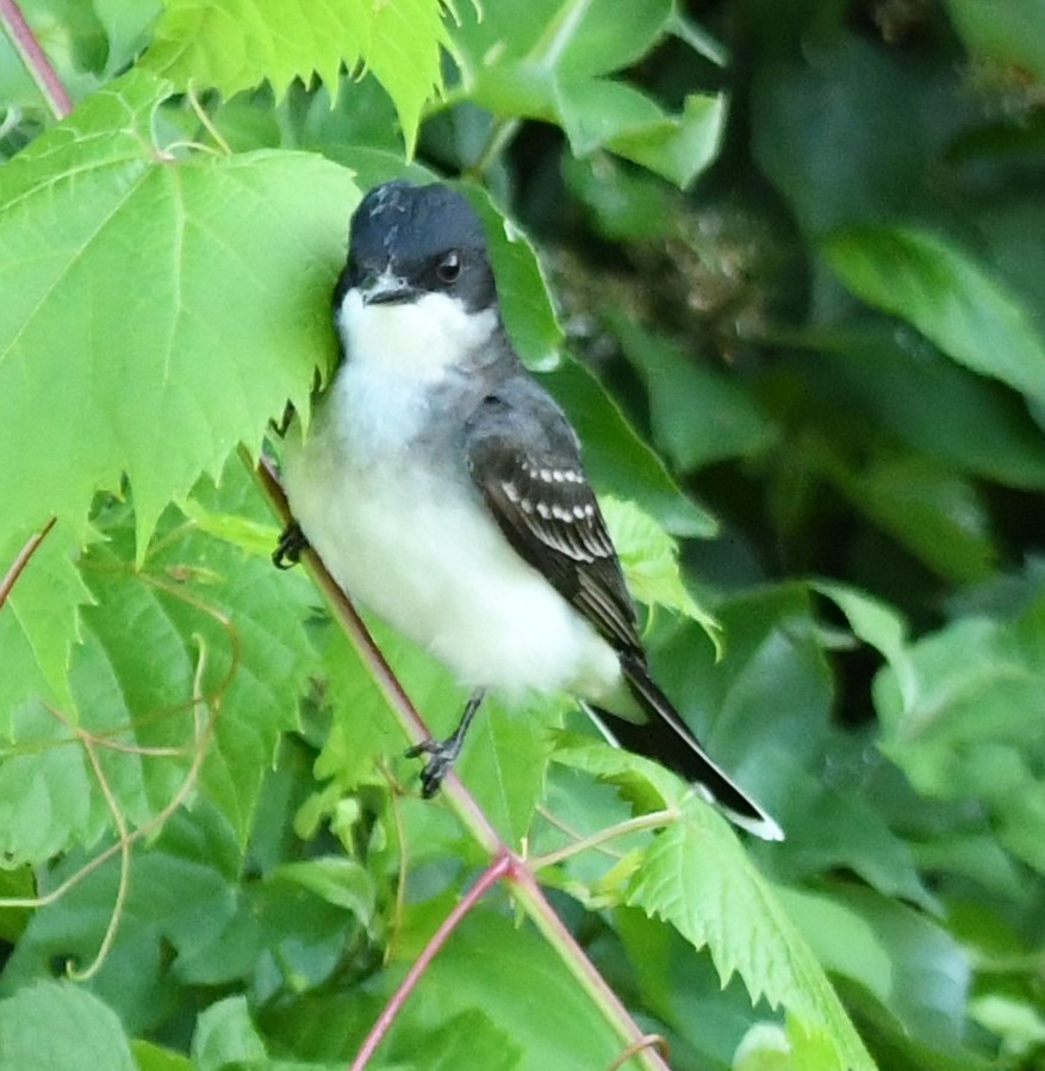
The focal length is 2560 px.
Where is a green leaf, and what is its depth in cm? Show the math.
Position in the image: (161, 685)
Endpoints: (32, 860), (261, 506)
Apparent span = √((261 − 32)² + (860 − 506)²) = 422 px
Real span ≈ 9.7 cm
Distance = focal length × real span / apparent span = 2560 × 9.7 / 422 = 58.8 cm
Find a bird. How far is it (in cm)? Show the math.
Position in the image: (468, 494)
Endpoints: (349, 223), (764, 838)
Apparent span = √((764 − 349)² + (838 − 223)²) = 742 px
Real span ≈ 17.8 cm
Distance = focal length × real span / apparent span = 2560 × 17.8 / 742 = 61.4 cm
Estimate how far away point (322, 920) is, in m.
0.65
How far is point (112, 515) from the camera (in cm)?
60.3
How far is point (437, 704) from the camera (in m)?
0.66
